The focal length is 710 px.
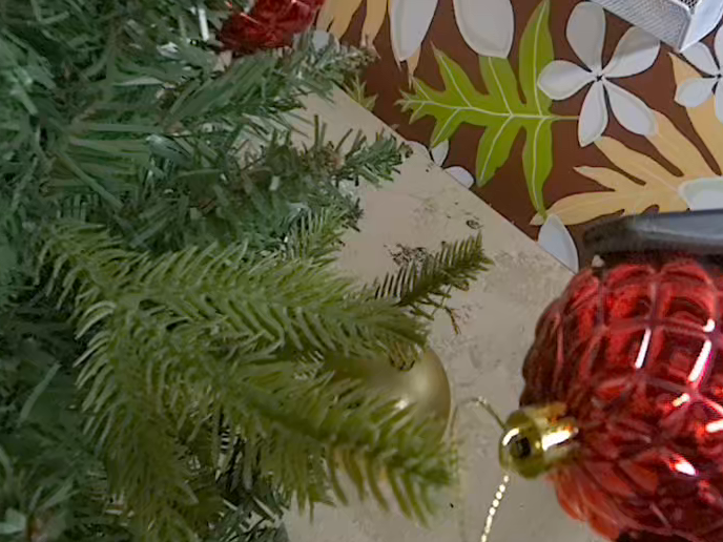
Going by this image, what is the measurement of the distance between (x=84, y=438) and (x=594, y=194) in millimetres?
697

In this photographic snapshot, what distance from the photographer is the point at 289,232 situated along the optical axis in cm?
20.9

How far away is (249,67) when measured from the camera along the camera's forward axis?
0.221 metres

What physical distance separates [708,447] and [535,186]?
0.740 metres

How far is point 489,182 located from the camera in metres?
0.865

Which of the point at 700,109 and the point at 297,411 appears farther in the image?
the point at 700,109

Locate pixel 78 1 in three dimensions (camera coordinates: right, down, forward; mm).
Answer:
(-64, -60, 175)

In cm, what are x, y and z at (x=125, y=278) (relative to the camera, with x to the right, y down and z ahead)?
(-5.8, 0.1, 19.7)

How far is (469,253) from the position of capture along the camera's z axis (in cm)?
24.3

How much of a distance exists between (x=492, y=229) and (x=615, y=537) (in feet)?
2.154

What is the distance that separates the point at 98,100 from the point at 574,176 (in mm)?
674

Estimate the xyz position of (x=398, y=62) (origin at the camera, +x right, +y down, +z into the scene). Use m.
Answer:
(0.051, -0.249, 0.880)

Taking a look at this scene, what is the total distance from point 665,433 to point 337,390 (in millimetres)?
69

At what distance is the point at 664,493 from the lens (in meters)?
0.116

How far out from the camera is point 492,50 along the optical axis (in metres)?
0.793

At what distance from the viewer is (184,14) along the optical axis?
0.179 m

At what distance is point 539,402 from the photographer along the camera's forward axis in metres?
0.133

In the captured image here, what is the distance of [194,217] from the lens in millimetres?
208

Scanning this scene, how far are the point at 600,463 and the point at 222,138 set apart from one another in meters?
0.155
